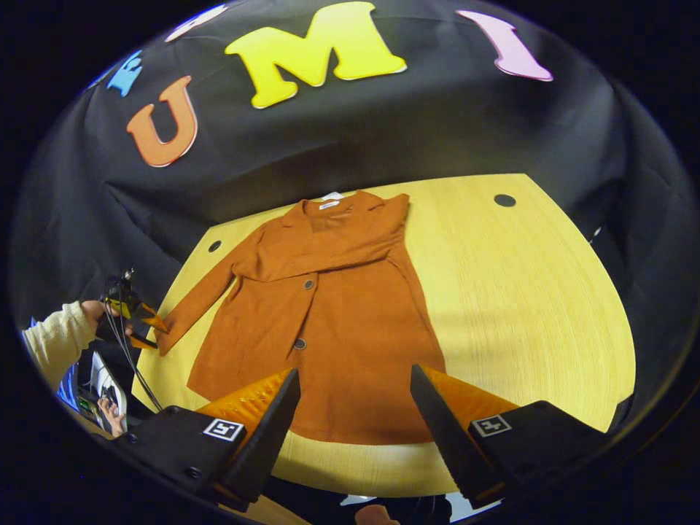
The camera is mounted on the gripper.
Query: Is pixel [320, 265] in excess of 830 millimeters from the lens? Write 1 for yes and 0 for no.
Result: 0
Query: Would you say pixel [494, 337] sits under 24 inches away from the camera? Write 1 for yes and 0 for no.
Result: 1
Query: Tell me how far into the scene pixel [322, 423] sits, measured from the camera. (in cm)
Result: About 22.7 centimeters.
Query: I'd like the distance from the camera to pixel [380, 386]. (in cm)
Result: About 25.4 centimeters from the camera.
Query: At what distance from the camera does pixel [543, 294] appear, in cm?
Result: Roughly 26.7 centimeters from the viewpoint.
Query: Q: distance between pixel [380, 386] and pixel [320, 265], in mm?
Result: Best guess: 261 millimeters.
